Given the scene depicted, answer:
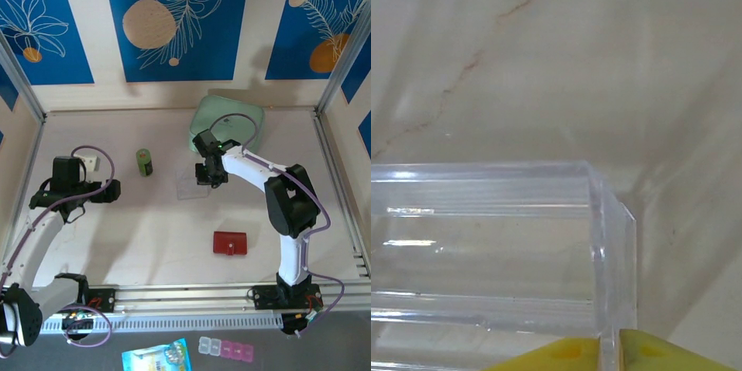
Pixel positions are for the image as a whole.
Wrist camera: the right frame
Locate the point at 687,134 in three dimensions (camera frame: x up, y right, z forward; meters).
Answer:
(0.015, 0.039, 0.120)

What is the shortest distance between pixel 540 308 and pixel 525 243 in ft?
0.074

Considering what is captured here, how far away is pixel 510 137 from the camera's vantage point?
5.24 inches

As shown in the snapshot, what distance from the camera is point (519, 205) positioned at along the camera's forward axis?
0.135 metres

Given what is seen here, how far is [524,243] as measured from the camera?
137 millimetres

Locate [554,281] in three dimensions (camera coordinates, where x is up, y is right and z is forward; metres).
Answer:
(-0.032, -0.001, 0.137)

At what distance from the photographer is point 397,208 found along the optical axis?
146 millimetres

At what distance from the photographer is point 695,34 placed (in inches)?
4.51

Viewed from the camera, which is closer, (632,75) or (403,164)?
(632,75)

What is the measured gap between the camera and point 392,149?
144 millimetres

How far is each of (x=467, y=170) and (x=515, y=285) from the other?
4.1 cm

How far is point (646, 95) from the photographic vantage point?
0.396ft

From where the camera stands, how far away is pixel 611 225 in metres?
0.128

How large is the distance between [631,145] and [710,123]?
2.4 centimetres

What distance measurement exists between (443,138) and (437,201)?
0.83 inches

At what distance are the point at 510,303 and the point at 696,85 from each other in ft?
0.303

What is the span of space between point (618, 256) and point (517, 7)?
81 millimetres

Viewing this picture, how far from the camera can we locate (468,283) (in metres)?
0.145

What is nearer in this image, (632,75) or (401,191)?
(632,75)

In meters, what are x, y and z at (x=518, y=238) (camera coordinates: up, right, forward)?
(-0.017, -0.012, 0.138)
